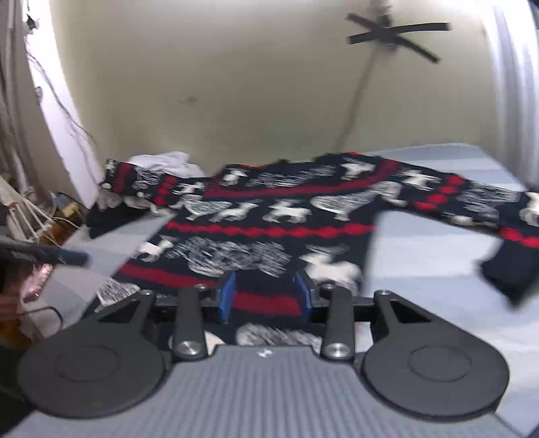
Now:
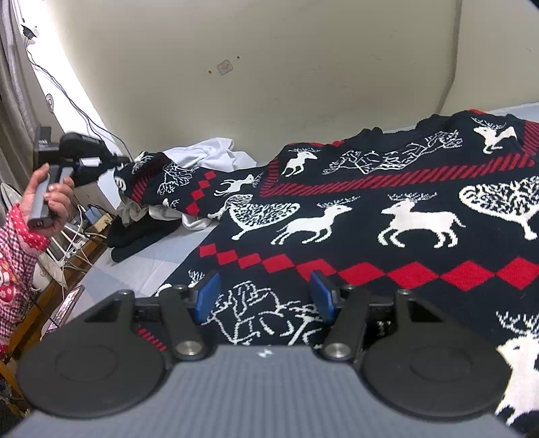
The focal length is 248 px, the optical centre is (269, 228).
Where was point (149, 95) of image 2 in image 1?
[127, 108]
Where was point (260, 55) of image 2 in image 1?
[218, 97]
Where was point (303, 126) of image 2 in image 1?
[240, 152]
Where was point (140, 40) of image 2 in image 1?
[130, 62]
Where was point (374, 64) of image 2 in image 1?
[292, 115]
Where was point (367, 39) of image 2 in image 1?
[291, 97]
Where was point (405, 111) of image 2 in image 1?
[310, 147]
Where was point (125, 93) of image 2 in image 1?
[107, 101]
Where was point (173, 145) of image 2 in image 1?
[141, 152]
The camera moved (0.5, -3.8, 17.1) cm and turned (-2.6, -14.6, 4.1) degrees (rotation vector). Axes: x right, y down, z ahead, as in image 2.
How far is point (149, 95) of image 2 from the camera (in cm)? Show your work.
Match in image 1: (127, 108)
Lens distortion: too large to triangulate
Depth by eye ≈ 47.4 cm
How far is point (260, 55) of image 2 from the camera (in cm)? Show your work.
Match in image 1: (218, 97)
Lens distortion: too large to triangulate
Depth by eye ≈ 31.8 cm
